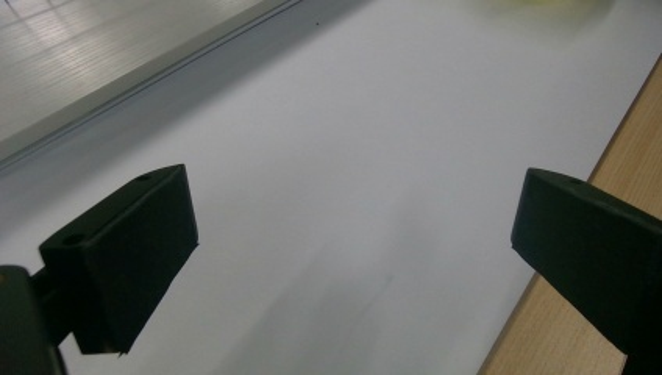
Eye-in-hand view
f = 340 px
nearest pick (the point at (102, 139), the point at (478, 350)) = point at (478, 350)
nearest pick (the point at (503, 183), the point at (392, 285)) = point at (392, 285)
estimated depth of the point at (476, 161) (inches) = 7
